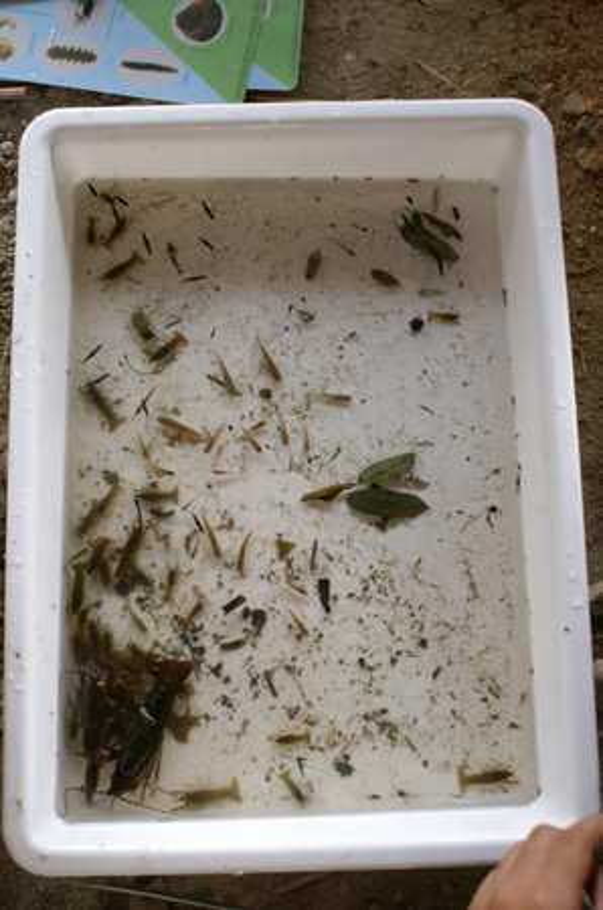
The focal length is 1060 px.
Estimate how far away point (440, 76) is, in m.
0.718
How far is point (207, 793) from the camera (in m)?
0.592
